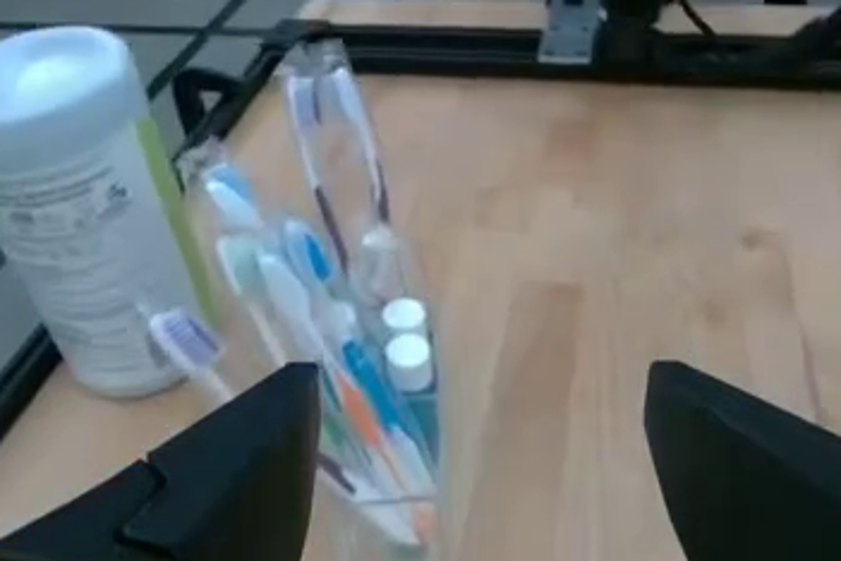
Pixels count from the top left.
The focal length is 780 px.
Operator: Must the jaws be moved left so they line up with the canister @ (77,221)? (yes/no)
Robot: yes
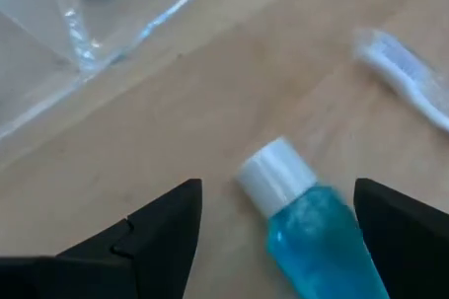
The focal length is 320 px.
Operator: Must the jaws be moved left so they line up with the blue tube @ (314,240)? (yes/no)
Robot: no
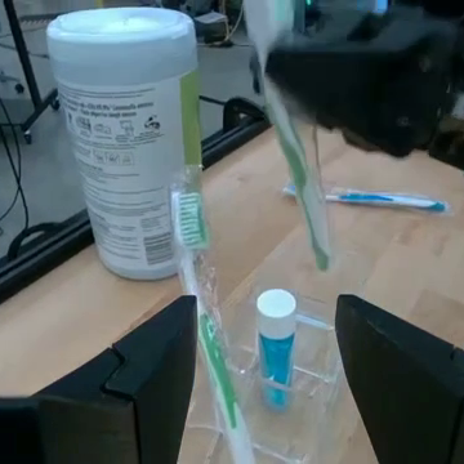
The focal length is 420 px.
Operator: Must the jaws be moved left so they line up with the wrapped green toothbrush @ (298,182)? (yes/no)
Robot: no
